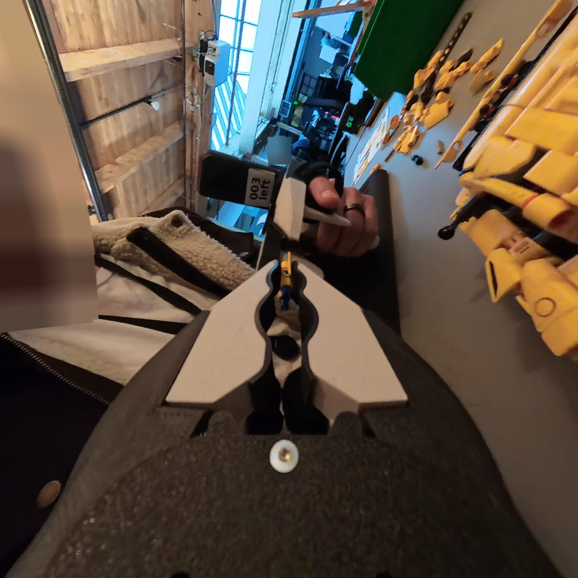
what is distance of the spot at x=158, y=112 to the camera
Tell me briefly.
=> Looks like 410.6 cm.
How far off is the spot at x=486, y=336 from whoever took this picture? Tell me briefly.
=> Approximately 13.8 cm.
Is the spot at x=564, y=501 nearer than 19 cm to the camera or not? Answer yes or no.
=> Yes
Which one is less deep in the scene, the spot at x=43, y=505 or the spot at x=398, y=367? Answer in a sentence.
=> That would be the spot at x=398, y=367.
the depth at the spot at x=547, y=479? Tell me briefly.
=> Around 9.4 cm.
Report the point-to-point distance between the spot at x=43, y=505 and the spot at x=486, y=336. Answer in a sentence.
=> That's roughly 32.2 cm.
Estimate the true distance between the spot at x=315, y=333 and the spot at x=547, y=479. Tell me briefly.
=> Just about 10.9 cm.
